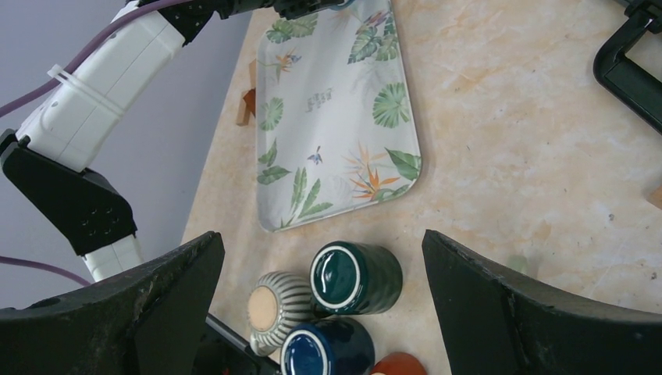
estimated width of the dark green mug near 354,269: 0.08 meters
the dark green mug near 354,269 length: 0.11 meters
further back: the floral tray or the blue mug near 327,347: The floral tray
